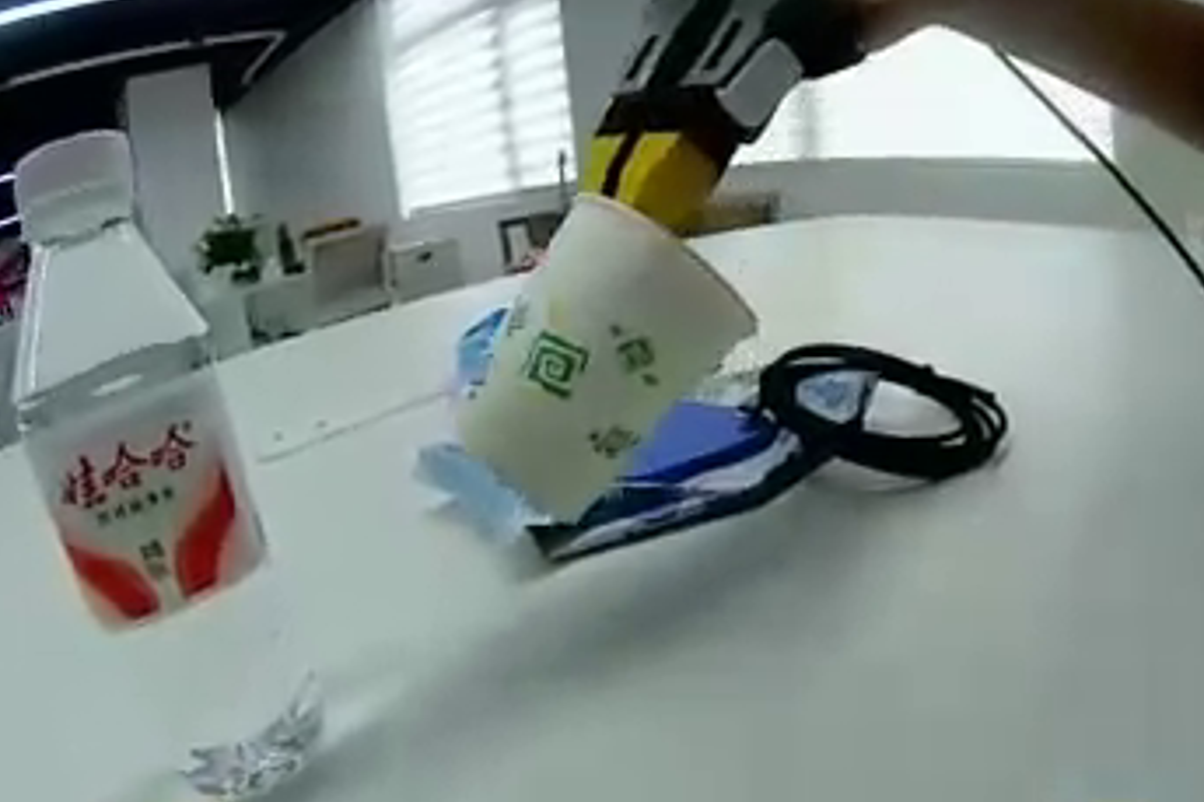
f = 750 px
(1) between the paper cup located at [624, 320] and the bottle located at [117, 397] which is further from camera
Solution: The paper cup
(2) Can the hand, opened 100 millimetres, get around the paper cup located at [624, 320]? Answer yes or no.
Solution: Yes
